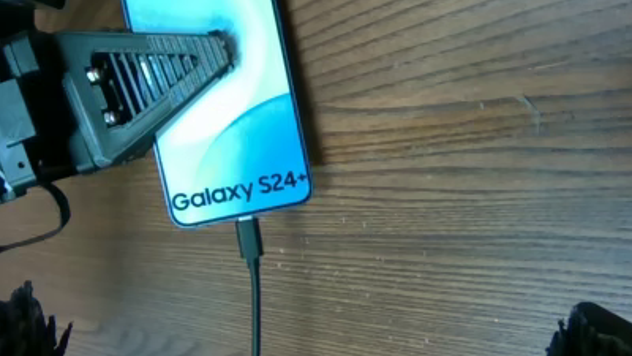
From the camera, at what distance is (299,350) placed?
1.112ft

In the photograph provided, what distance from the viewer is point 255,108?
27.1 centimetres

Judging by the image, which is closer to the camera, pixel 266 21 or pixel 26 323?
pixel 26 323

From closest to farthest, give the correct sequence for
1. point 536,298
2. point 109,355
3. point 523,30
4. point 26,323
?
point 26,323 < point 523,30 < point 536,298 < point 109,355

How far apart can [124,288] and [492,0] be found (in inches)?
14.52

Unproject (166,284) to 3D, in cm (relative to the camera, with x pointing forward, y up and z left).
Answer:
(40.0, -8.1, 11.5)

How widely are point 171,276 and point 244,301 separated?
72 mm

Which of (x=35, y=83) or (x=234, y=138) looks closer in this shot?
(x=35, y=83)

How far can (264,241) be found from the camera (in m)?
0.326

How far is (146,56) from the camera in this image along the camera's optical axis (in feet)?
0.781

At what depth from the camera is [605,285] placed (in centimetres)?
21.9

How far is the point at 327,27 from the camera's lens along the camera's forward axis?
0.839 feet

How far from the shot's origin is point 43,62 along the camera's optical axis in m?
0.220

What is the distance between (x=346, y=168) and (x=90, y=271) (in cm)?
29.8

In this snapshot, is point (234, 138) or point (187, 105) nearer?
point (187, 105)

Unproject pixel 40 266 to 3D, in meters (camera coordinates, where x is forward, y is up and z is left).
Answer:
(0.517, -0.087, 0.275)

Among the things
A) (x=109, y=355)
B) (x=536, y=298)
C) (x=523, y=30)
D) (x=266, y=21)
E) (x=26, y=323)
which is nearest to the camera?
(x=26, y=323)

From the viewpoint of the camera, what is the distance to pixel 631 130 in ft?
0.643

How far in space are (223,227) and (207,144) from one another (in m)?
0.084

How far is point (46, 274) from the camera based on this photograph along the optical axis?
1.680 ft

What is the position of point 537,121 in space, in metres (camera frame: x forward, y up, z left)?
(0.214, 0.024, -0.093)

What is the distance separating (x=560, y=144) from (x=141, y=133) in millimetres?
187

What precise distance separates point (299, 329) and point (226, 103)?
6.04 inches
